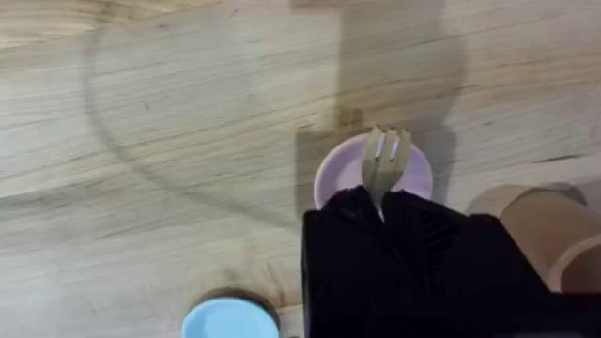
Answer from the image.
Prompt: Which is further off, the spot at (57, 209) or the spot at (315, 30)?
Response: the spot at (57, 209)

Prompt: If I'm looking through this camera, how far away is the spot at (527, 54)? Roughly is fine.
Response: approximately 209 mm

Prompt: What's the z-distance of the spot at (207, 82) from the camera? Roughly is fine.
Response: approximately 214 mm

